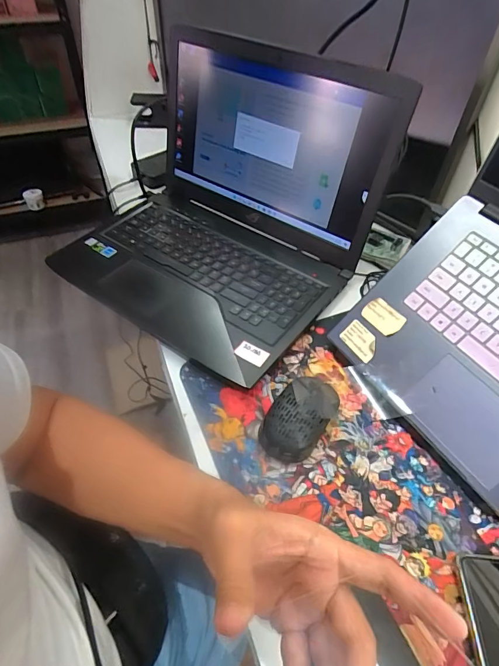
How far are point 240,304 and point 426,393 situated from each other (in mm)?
253

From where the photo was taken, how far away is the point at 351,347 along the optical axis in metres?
0.50

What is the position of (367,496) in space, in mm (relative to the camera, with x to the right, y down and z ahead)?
(117, 162, 404)

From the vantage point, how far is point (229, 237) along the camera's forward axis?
25.68 inches

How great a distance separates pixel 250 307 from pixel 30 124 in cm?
182.9

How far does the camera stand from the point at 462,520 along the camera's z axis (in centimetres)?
39.2

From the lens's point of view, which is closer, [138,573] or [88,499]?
[88,499]

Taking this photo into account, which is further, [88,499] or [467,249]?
[467,249]

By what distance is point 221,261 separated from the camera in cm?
60.8

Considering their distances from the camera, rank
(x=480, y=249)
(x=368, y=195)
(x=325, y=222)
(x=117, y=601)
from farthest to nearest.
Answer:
(x=325, y=222), (x=368, y=195), (x=480, y=249), (x=117, y=601)

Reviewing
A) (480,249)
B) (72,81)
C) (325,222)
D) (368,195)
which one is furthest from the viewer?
(72,81)

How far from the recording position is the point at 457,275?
17.91 inches

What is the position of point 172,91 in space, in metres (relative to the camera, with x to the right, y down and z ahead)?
(-0.125, -0.392, 0.662)

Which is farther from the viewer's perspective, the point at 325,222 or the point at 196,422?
the point at 325,222

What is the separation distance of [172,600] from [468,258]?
20.76 inches

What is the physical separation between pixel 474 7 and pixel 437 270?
397 mm

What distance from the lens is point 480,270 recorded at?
0.44 metres

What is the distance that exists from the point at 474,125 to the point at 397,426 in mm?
411

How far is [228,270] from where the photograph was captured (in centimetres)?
59.7

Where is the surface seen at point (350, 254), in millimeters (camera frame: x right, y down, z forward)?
(146, -113, 589)

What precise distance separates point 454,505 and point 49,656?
0.37 meters

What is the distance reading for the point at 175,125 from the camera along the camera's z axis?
67.3 cm

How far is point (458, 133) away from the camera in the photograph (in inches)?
21.63
